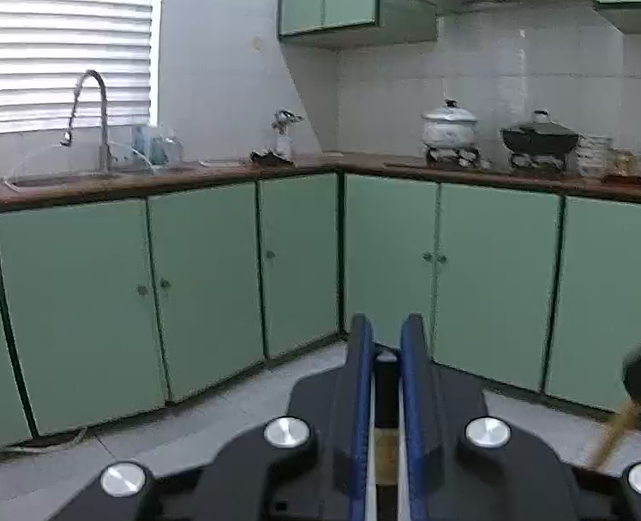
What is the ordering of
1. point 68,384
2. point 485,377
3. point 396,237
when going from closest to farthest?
1. point 68,384
2. point 485,377
3. point 396,237

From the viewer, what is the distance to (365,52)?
8.400 feet

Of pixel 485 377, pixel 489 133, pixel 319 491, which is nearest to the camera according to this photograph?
pixel 319 491

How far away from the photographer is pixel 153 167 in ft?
6.406

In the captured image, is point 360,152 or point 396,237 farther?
point 360,152

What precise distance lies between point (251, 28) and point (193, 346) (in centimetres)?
146.4

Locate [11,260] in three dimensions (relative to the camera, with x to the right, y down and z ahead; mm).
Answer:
(-841, 22, 1258)

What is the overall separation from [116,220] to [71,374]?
1.564 ft

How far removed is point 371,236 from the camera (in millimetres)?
2046

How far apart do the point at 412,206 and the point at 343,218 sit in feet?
1.180

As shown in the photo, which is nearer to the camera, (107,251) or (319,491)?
(319,491)

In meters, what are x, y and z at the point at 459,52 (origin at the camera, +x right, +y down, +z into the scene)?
(0.614, -0.928, 2.175)

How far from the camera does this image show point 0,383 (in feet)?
4.186

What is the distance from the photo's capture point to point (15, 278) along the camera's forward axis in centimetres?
127.5

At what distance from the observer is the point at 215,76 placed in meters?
2.194

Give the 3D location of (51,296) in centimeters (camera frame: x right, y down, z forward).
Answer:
(-76.0, 11.8, 135.4)

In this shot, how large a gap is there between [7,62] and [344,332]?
1.745 metres

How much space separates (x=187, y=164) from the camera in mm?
2039

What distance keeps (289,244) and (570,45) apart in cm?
136.0

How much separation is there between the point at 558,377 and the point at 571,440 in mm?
230

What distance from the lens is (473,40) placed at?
83.04 inches

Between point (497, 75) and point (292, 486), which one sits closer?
point (292, 486)

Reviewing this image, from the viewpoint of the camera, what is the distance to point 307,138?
264.1 centimetres
